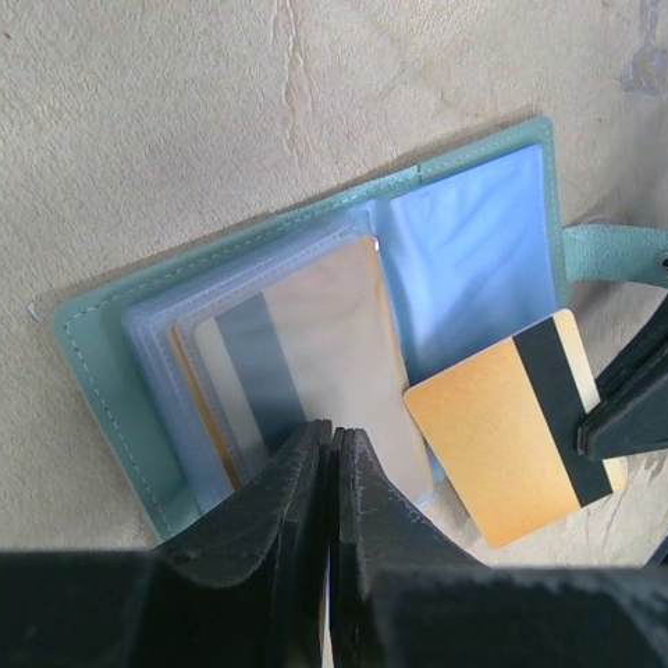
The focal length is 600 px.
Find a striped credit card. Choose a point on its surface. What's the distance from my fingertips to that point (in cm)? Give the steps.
Where the fingertips would meet: at (333, 436), depth ~ 14.8 cm
Striped credit card: at (500, 409), depth ~ 18.2 cm
Ahead = object depth - fingertip depth = 18.2 - 14.8 = 3.4 cm
Right of the fingertips ~ 4.9 cm
Down from the fingertips ~ -0.2 cm
Total distance = sqrt(ahead**2 + right**2 + down**2) = sqrt(3.4**2 + 4.9**2 + (-0.2)**2) = 6.0 cm
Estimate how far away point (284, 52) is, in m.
0.142
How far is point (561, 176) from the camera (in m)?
0.211
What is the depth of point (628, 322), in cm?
26.0
